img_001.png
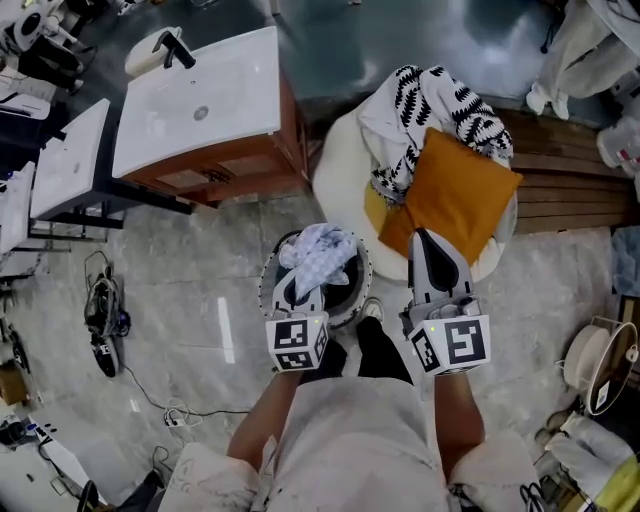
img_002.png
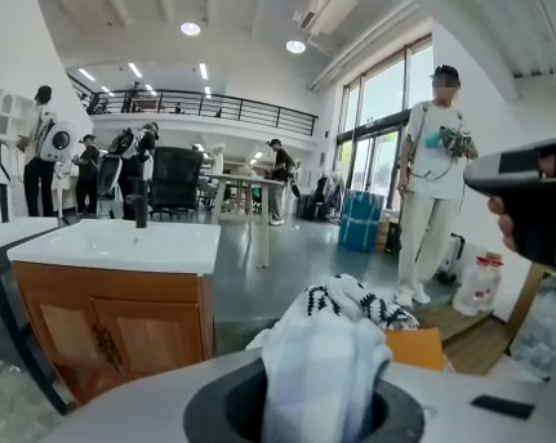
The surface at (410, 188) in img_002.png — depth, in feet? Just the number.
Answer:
3.9
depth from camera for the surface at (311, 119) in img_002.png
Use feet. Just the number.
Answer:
22.8
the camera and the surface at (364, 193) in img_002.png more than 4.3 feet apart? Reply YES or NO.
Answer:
YES
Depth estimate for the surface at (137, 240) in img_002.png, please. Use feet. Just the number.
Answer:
1.7
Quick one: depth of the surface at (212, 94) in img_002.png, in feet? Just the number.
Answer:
19.4
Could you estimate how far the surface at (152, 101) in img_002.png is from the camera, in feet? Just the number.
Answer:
18.6
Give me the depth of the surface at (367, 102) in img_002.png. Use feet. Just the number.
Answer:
15.9
